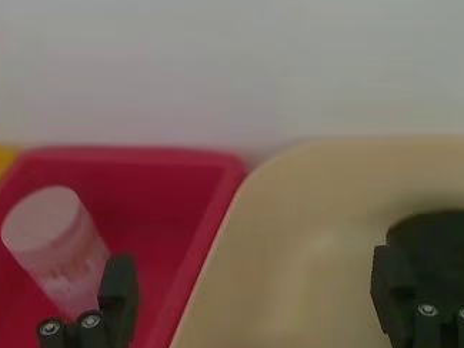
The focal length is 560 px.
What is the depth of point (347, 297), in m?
0.330
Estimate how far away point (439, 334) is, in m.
0.140
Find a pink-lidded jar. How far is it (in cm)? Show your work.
Location: (50, 234)
Endpoints: (30, 274), (94, 226)
Span in pixels = √((94 − 30)² + (274 − 226)²) = 80 px
Physical span ≈ 4.5 cm
Depth = focal length × physical span ÷ span in pixels = 560 × 4.5 ÷ 80 = 31.5 cm
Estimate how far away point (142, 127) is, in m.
0.379
